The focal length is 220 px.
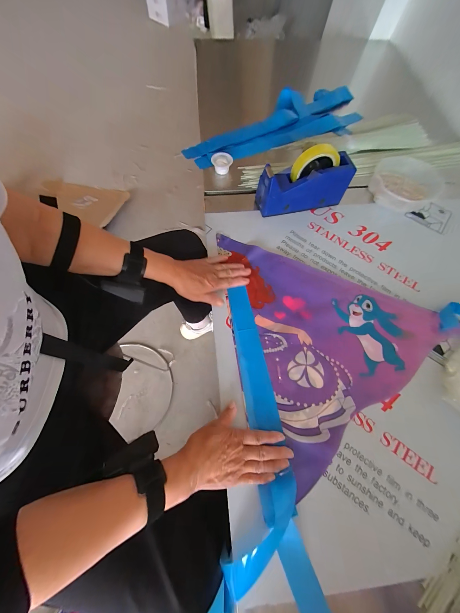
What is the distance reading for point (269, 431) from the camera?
0.36m

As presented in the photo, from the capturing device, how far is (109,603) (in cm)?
26.1

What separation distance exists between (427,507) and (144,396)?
75.4 centimetres

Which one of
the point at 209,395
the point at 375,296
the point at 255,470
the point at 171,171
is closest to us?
the point at 255,470

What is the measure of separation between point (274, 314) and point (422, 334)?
0.953ft

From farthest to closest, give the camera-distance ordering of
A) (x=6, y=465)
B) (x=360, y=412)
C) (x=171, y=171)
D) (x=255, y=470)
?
1. (x=171, y=171)
2. (x=360, y=412)
3. (x=255, y=470)
4. (x=6, y=465)

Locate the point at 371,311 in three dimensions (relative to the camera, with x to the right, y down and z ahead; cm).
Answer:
(28.9, 1.0, 44.5)

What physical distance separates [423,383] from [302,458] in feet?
0.86

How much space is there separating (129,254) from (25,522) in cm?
32.8

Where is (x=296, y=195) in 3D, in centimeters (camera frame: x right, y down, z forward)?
(15.0, -25.1, 49.6)

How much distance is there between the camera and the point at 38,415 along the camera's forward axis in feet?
0.93

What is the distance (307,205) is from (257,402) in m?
0.46

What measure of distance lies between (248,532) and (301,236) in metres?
0.55

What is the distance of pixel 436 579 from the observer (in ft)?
0.99

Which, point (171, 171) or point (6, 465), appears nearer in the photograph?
point (6, 465)

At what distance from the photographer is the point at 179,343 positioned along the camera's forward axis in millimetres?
857

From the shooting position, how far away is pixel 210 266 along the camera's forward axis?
45.3 cm

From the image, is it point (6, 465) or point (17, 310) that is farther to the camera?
point (6, 465)

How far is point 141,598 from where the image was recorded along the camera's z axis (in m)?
0.26

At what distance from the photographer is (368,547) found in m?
0.31

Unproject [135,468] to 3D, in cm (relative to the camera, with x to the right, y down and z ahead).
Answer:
(-12.3, 21.1, 28.5)

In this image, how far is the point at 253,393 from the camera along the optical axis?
15.41 inches

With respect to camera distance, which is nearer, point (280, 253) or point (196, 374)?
point (280, 253)
